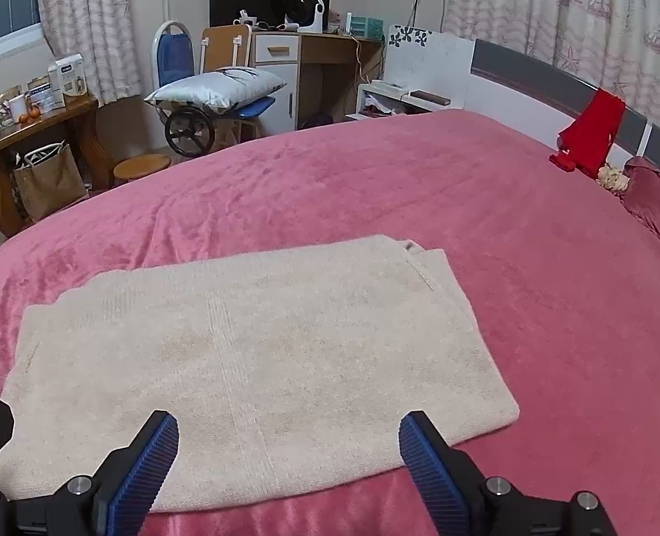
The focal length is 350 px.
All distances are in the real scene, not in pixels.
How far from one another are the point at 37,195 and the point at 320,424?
1.28 metres

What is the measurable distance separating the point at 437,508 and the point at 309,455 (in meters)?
0.17

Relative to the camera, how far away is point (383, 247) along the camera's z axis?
1.410 ft

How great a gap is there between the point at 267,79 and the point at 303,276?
1.16 m

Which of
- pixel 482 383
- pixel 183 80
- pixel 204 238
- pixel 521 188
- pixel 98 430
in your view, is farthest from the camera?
pixel 183 80

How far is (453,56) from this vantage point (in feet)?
4.86

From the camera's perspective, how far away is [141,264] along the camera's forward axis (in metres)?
0.37

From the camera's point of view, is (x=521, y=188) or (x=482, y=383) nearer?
(x=482, y=383)

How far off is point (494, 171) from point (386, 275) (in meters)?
0.59

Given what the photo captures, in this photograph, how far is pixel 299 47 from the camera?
1.51 m

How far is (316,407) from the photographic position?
0.831ft

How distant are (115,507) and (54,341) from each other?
300 millimetres

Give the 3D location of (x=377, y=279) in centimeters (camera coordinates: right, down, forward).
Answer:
(5.3, 1.2, 38.1)

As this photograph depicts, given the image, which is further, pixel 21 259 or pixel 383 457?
pixel 21 259

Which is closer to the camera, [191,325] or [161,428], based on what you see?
[161,428]

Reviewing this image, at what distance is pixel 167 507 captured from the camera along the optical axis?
0.17 m

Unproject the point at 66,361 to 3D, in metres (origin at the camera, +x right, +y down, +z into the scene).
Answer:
(-0.240, 0.078, 0.240)

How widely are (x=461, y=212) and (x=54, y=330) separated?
0.60 meters

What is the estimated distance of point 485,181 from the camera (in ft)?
2.34

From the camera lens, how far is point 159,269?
0.35 metres

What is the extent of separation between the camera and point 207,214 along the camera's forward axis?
0.47 meters

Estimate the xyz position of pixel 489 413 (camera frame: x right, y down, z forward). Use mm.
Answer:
(143, 120, 259)

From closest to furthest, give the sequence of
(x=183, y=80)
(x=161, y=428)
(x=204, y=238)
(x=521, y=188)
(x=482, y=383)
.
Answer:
(x=161, y=428)
(x=482, y=383)
(x=204, y=238)
(x=521, y=188)
(x=183, y=80)
